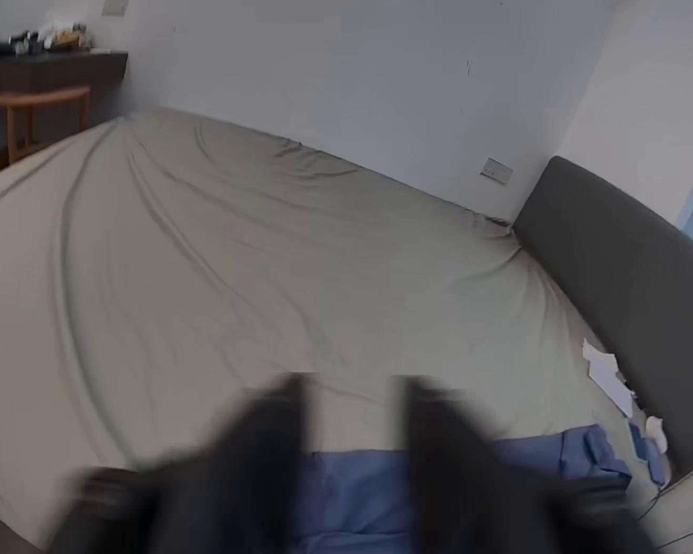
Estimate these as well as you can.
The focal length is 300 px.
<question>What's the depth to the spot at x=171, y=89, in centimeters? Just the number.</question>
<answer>109.8</answer>
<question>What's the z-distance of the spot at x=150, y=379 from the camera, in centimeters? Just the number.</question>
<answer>31.7</answer>
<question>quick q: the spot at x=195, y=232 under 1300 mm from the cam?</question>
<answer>Yes.</answer>
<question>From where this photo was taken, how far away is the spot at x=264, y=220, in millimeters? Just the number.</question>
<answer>693</answer>
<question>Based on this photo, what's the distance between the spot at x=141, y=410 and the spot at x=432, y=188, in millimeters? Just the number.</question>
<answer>1463</answer>
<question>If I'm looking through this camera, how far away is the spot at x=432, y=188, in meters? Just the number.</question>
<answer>1.430</answer>
